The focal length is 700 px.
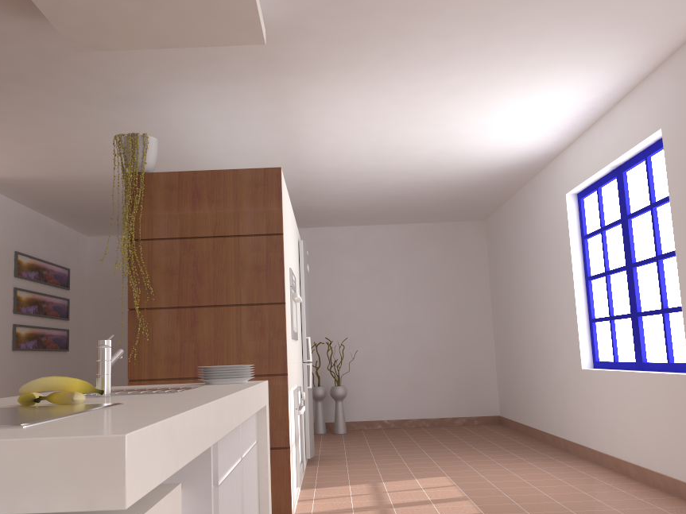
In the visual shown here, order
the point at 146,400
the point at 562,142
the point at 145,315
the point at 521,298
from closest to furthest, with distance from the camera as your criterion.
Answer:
the point at 146,400, the point at 145,315, the point at 562,142, the point at 521,298

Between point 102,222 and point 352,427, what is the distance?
380 centimetres

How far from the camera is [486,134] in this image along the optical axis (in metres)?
5.34

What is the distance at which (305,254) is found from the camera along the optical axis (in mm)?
6179

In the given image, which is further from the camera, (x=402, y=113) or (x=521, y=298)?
(x=521, y=298)

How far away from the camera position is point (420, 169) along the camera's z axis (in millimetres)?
6270

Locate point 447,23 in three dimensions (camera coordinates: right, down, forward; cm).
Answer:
(51, -116, 349)

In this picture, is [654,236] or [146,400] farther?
[654,236]

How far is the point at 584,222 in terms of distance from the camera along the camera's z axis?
5.80 metres

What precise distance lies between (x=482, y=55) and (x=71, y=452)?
135 inches

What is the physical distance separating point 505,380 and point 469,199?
2184 millimetres

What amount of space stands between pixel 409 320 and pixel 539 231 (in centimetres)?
251

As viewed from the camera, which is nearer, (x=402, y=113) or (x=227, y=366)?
(x=227, y=366)

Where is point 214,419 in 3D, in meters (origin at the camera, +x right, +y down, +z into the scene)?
(-0.31, 0.39, 1.67)

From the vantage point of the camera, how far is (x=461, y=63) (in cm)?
400

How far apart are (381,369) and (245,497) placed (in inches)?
246

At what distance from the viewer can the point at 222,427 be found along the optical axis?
70.8 inches

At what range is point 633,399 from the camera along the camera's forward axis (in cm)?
475

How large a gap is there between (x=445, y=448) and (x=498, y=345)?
2235 mm

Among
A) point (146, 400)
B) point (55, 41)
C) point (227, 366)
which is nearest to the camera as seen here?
point (146, 400)

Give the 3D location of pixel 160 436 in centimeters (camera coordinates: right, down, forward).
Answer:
(-30, 29, 115)

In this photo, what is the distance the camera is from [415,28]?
3.53 m

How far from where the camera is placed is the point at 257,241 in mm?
4055
